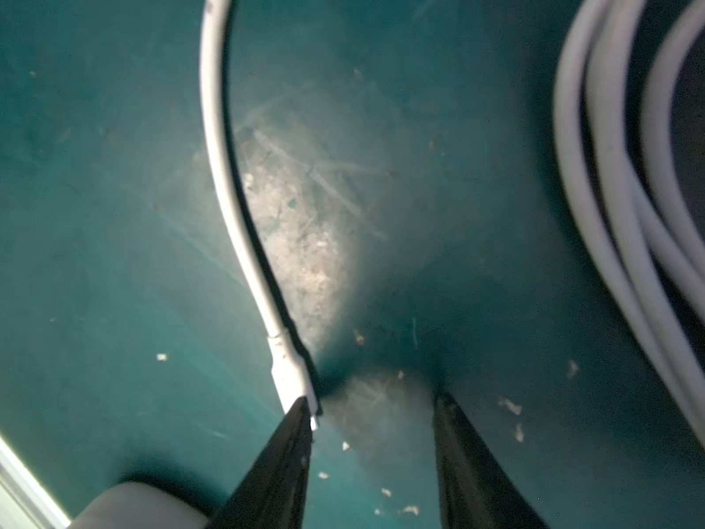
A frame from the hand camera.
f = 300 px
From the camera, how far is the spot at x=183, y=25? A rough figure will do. 0.08m
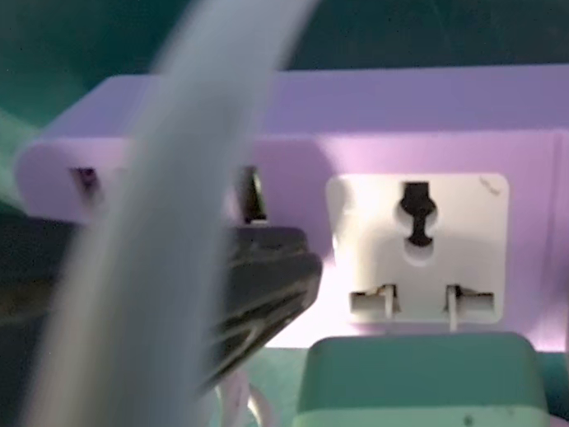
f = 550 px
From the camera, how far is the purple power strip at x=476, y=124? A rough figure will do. 0.10m
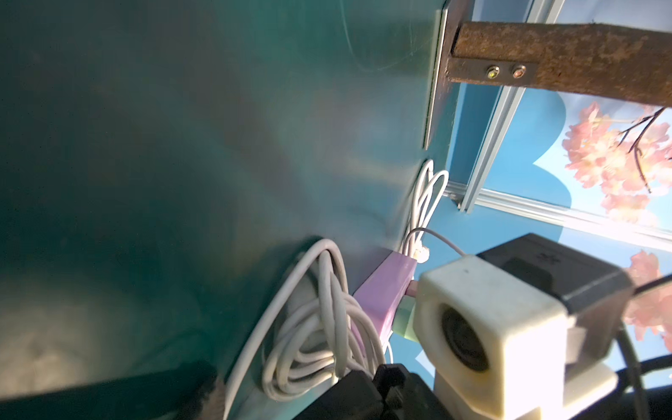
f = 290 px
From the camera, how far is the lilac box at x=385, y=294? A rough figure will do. 0.25m
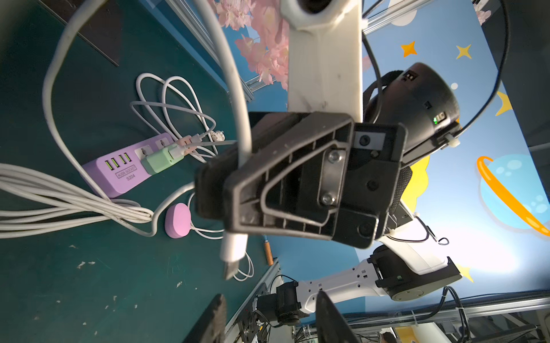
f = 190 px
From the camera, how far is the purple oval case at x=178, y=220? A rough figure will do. 0.33m
